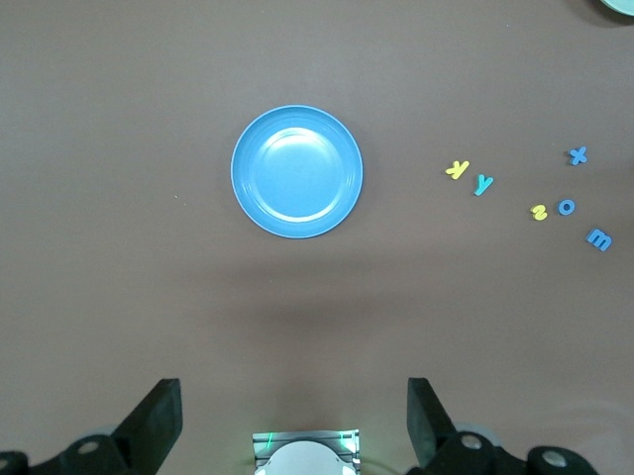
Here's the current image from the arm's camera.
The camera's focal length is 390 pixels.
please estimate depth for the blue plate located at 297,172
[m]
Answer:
About 0.591 meters from the camera.
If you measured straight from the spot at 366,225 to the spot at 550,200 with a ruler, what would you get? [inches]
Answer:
Approximately 11.7 inches.
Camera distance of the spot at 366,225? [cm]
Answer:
The camera is 61.7 centimeters from the spot at 366,225.
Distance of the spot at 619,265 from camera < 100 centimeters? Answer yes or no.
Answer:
yes
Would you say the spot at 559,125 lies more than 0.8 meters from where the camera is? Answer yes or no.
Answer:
no
